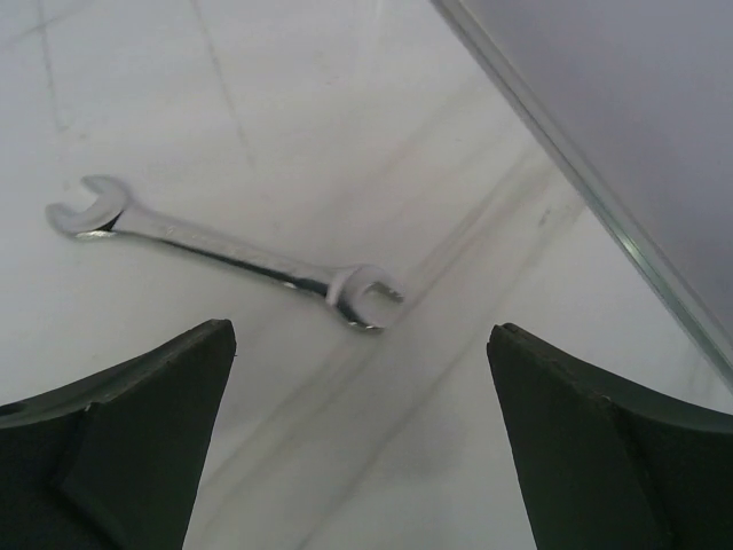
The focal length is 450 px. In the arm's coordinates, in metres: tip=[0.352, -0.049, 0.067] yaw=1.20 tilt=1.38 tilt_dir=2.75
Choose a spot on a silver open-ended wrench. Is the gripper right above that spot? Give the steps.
Silver open-ended wrench: pixel (230, 253)
Going straight down, the gripper lands at: (341, 381)
Gap right in the picture ~ -0.056 m
Gap up in the picture ~ 0.061 m
Picture right, in the arm's axes = (cos(yaw), sin(yaw)) = (cos(1.20), sin(1.20)) = (0.362, 0.932)
Picture up, in the arm's axes = (-sin(yaw), cos(yaw)) = (-0.932, 0.362)
Move = gap right * picture right + gap up * picture up = -0.056 * (0.362, 0.932) + 0.061 * (-0.932, 0.362) = (-0.077, -0.030) m
Goal = tip + move = (0.352, -0.049) + (-0.077, -0.030) = (0.275, -0.079) m
Distance to move = sqrt((-0.077)**2 + (-0.030)**2) = 0.083 m
Lined up (within 0.02 m)? 0.083 >= 0.02, so no
